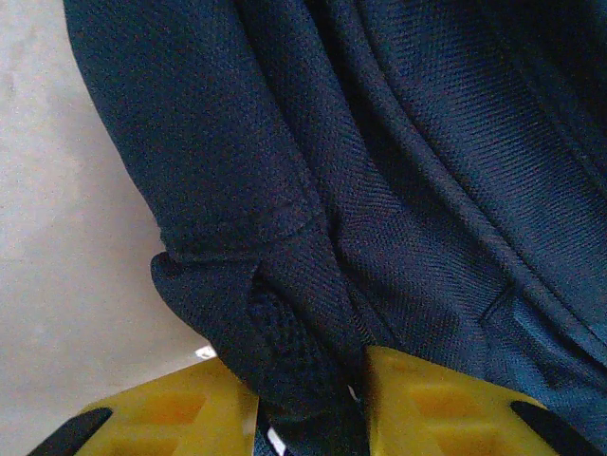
the depth at point (474,68) (centimetres)?
Answer: 9.2
How far does the camera sit from point (79,161) (centimetres)?
Answer: 8.1
how far away is point (66,233) from point (79,161)
[centimetres]
Answer: 1.6
Depth to point (283,70), please. [centimetres]
Answer: 7.6
How far from the camera would you say point (463,28) is (centimetres)?
Answer: 8.8
What's the depth of point (28,301) in this frame (centimetres)?
Answer: 8.3
Point (150,370) closer than 5.8 cm to the lens? (yes/no)
Answer: no
